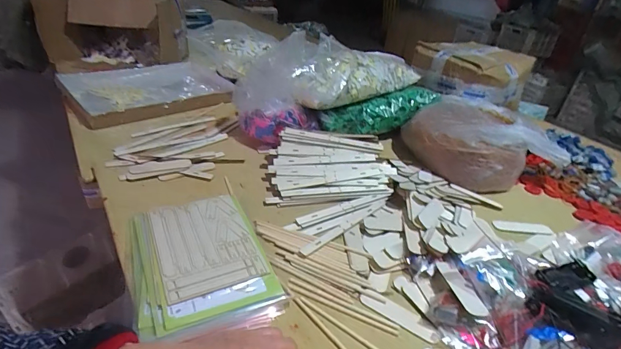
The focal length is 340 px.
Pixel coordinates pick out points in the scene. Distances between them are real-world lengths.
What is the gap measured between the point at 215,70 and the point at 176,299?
2.960 ft

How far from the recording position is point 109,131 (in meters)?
0.769

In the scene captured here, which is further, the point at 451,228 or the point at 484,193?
the point at 484,193

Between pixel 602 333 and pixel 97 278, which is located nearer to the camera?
pixel 602 333

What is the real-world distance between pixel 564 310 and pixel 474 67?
681mm

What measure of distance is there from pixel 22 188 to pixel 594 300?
197.9 centimetres

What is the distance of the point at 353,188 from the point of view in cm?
62.8

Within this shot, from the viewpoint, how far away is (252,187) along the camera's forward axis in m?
0.631

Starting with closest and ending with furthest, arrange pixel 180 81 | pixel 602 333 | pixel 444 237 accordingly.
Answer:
pixel 602 333
pixel 444 237
pixel 180 81

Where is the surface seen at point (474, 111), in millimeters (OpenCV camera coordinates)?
(366, -140, 764)

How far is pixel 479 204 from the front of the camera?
657 millimetres

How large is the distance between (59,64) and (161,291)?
1065mm

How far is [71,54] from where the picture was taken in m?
1.096

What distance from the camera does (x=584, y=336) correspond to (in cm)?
37.2

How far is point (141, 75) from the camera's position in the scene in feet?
3.423

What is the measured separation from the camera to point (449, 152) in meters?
0.686

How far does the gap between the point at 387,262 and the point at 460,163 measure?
30.2cm

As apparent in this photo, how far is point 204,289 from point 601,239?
0.533 m

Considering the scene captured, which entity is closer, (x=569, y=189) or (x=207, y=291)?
(x=207, y=291)

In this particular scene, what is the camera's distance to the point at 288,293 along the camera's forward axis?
434 millimetres

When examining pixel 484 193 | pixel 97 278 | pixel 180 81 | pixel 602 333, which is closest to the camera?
pixel 602 333

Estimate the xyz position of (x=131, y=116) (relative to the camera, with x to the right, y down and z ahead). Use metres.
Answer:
(-0.422, -0.136, 0.807)

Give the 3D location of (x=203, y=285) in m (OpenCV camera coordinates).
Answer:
(-0.132, 0.137, 0.424)
